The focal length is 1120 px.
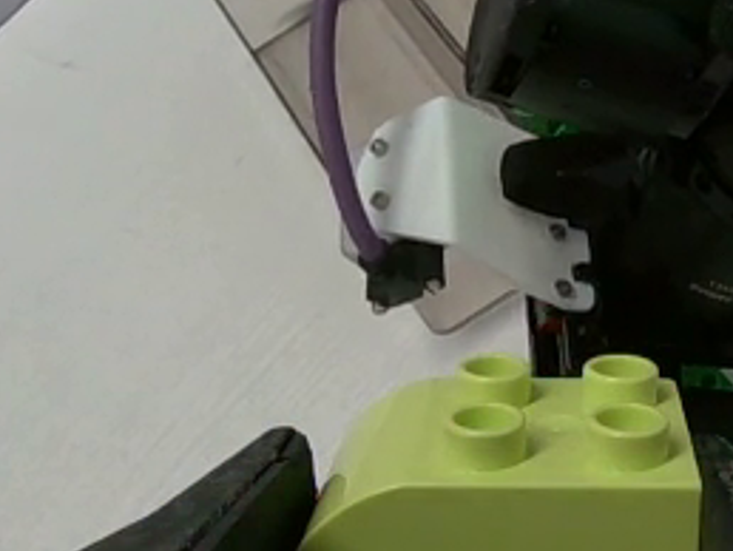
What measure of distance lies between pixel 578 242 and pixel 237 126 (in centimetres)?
31.5

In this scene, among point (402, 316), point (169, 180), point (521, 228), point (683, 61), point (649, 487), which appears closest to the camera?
point (649, 487)

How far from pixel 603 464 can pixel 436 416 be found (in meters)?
0.024

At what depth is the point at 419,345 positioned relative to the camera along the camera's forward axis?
1.641 ft

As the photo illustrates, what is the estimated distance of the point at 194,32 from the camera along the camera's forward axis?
0.657 meters

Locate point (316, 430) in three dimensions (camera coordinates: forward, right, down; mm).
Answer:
(496, -21, 68)

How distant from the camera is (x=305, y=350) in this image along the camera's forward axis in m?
0.520

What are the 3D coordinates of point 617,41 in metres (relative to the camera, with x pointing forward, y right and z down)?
(0.248, 0.056, -0.053)

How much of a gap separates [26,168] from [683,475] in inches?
22.57

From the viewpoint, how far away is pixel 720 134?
27.0 cm

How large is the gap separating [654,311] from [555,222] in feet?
0.130

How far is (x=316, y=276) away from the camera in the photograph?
54.0 cm

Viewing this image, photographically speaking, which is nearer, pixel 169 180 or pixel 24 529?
pixel 24 529

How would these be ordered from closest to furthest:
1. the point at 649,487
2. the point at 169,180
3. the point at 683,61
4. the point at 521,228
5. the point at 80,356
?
1. the point at 649,487
2. the point at 683,61
3. the point at 521,228
4. the point at 80,356
5. the point at 169,180

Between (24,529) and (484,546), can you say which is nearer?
(484,546)

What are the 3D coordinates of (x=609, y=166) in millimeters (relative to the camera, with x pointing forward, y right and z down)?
(313, 69, -31)

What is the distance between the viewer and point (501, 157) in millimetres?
325

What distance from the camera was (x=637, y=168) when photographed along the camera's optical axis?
0.310 metres

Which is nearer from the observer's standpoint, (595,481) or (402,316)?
(595,481)

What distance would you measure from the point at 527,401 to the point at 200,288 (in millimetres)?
433

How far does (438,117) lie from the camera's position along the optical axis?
324mm

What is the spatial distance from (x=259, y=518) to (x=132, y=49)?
1.894 feet

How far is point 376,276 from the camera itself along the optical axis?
33.4cm
